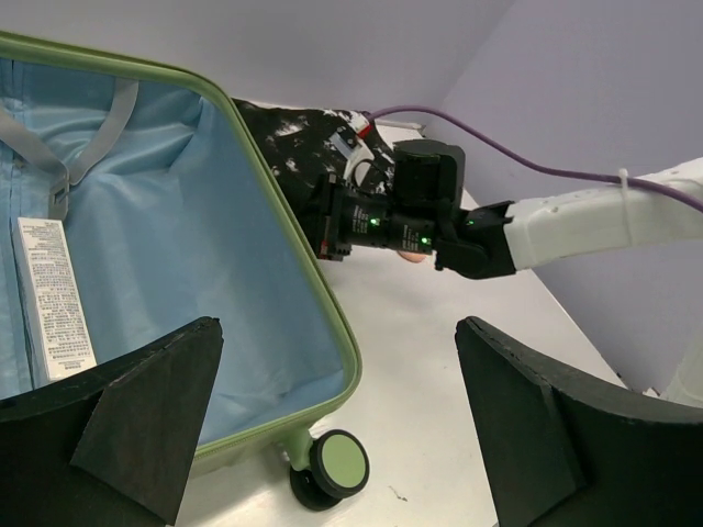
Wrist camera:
**Can you estimate how long the black twin caster wheel at pixel (335, 477) is?**
Approximately 71 mm.

**Planning a pinch grasp on the black twin caster wheel at pixel (335, 477): how wide is it?**
Best guess: 49 mm.

**Where along the depth axis is the black twin caster wheel at pixel (335, 477), counting from the camera?**
About 355 mm.

